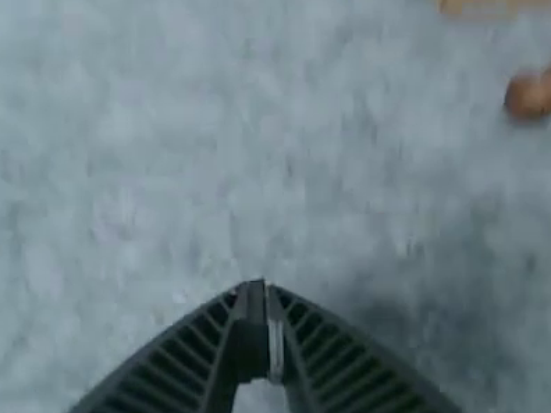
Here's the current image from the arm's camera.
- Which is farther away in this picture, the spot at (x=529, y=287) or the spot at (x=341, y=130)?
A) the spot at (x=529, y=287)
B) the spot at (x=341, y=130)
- B
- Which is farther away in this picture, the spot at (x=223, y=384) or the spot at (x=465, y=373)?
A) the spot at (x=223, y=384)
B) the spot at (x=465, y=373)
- B
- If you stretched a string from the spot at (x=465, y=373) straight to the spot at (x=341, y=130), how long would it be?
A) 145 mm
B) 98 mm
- B
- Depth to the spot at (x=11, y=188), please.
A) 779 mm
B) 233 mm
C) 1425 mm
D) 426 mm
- B
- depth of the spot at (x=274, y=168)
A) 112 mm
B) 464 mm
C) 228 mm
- C
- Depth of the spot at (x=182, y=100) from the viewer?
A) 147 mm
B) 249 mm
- B
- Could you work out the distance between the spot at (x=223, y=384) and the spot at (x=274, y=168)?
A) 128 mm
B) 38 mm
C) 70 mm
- A
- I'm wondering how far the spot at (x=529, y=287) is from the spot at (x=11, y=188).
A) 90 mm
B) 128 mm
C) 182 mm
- C
